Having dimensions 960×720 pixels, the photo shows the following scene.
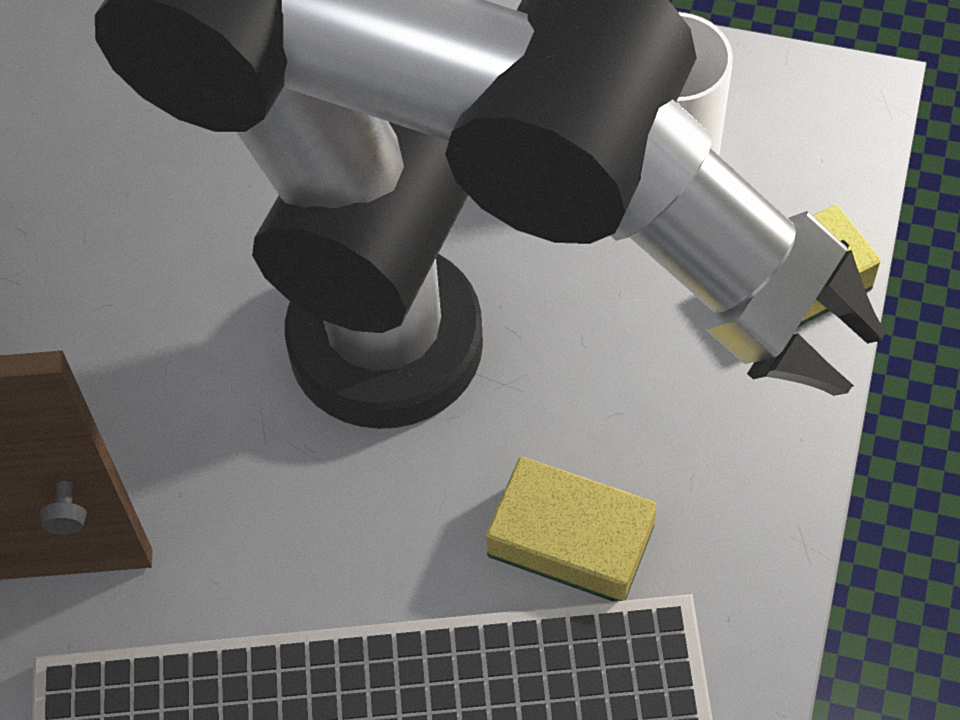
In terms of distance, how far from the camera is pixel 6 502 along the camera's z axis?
44.26 inches

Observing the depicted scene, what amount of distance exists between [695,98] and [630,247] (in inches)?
5.16

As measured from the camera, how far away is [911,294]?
2.42 meters

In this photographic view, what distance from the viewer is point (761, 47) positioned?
143.8cm

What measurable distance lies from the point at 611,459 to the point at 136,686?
35.5 cm

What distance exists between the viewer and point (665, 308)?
1.32m

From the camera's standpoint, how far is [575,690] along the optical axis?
1161mm

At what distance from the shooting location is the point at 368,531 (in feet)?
4.06

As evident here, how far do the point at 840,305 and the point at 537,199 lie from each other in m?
0.20

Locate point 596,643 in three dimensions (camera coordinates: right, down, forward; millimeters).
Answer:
(75, 184, 1173)

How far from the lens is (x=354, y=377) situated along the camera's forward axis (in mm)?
1257

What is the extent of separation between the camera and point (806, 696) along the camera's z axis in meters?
1.17

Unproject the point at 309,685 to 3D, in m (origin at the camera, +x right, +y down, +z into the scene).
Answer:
(-0.110, 0.210, 1.168)

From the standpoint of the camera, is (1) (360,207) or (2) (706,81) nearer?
(1) (360,207)

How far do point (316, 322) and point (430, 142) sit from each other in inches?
7.90

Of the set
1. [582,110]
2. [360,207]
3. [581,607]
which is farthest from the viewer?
[581,607]

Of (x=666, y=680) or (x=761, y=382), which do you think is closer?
(x=666, y=680)
